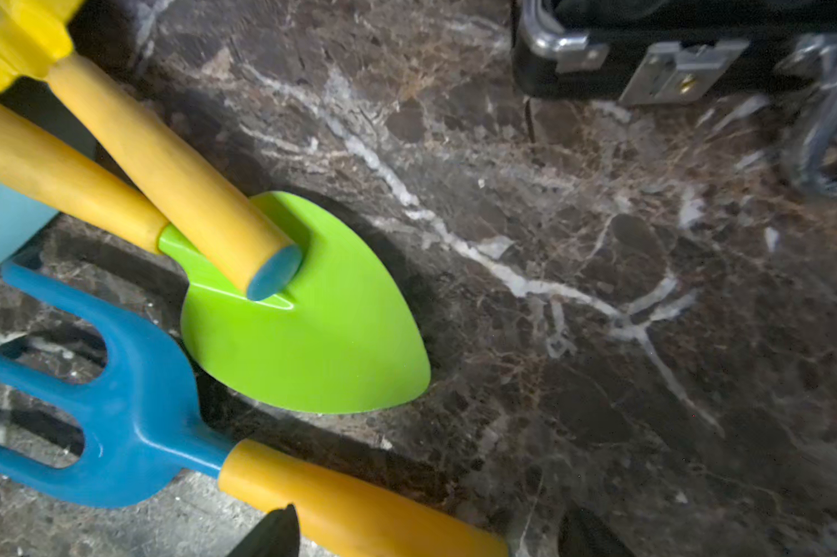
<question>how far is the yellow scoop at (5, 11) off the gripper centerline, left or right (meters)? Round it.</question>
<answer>My estimate is 0.15 m left.</answer>
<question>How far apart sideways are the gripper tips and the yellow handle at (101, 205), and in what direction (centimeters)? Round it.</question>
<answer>About 12 cm left, I think.</answer>
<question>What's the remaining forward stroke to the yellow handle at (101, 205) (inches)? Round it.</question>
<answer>The yellow handle at (101, 205): 3 in.</answer>
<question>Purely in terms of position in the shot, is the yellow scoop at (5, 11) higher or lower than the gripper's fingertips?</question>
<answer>In the shot, the yellow scoop at (5, 11) appears higher than the gripper's fingertips.</answer>
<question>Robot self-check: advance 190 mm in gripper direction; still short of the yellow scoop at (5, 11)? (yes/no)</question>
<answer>No</answer>
